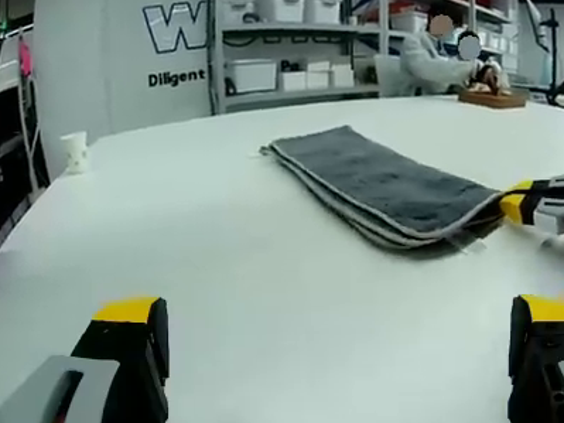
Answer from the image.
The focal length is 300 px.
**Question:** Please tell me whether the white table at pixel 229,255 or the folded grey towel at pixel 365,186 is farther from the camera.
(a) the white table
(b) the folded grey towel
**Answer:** b

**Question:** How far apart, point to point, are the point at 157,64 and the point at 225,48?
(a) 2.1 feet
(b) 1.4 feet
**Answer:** a

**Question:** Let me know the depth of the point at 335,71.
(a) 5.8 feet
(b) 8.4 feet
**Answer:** b

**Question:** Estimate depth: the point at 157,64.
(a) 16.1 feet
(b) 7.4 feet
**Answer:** b

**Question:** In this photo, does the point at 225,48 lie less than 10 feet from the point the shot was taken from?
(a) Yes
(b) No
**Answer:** a

